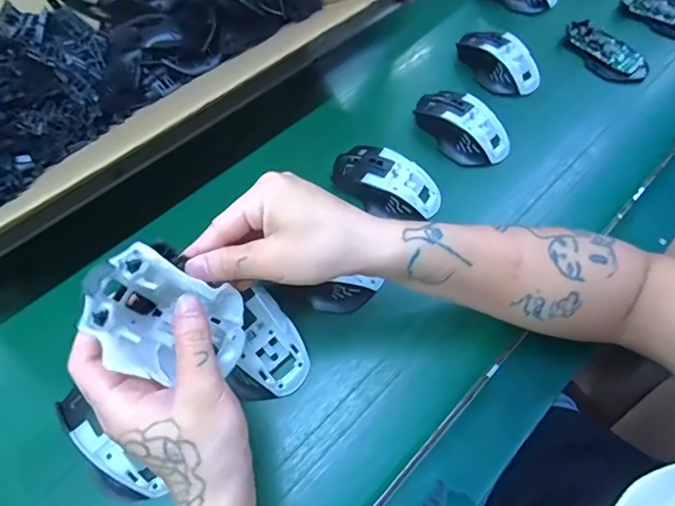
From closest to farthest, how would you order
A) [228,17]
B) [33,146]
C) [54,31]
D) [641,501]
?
[641,501] → [33,146] → [54,31] → [228,17]

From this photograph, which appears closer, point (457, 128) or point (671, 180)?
point (457, 128)

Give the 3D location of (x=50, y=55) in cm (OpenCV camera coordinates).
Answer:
(-28.9, -20.0, 43.4)

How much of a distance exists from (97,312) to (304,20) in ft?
1.300

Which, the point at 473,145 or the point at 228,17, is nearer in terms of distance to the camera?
the point at 473,145

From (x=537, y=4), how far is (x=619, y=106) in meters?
0.198

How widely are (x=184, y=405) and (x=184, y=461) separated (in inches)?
1.18

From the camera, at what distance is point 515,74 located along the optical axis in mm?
505

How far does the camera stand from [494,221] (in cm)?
43.6

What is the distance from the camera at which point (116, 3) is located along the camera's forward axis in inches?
18.29

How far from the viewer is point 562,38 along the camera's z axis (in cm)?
57.2

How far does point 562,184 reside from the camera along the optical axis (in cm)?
46.7

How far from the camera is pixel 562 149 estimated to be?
1.611ft

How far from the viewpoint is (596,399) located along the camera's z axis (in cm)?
67.5

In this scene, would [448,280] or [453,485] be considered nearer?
[448,280]

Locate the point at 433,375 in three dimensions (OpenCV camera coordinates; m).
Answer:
(0.093, 0.117, 0.412)

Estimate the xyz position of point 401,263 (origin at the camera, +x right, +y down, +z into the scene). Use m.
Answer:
(0.042, 0.006, 0.274)

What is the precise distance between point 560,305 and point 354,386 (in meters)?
0.175

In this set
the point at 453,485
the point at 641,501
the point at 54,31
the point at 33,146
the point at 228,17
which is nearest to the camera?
the point at 641,501

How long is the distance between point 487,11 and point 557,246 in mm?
461

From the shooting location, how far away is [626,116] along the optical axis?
20.22 inches

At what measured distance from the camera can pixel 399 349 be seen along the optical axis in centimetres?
42.1
